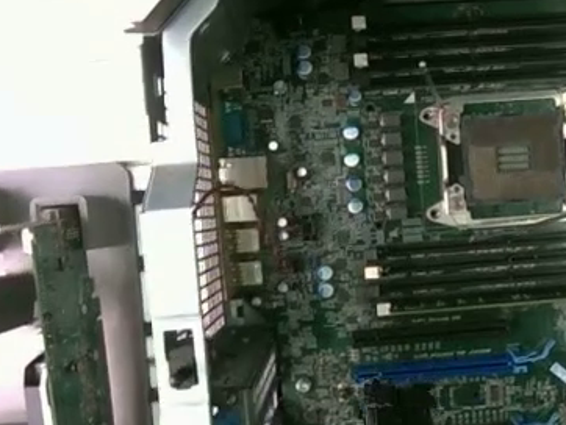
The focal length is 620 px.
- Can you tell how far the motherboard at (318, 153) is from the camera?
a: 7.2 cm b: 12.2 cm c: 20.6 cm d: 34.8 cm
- d
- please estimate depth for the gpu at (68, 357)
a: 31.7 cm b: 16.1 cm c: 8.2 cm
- a
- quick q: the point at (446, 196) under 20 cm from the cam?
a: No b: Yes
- a
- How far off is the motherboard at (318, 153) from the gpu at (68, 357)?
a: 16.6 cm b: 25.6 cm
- a
